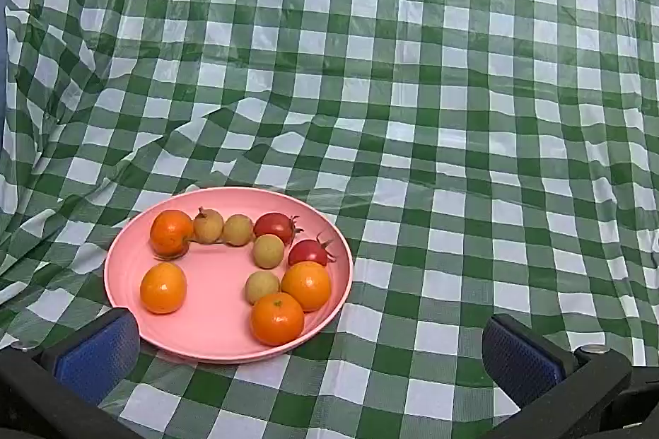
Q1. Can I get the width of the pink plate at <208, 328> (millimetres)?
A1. 195 mm

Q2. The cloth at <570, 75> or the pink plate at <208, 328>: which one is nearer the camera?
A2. the pink plate

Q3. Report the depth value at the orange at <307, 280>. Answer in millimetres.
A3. 387 mm

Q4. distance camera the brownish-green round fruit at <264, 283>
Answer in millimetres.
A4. 394 mm

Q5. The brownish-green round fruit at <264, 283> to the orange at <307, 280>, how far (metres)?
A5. 0.034 m

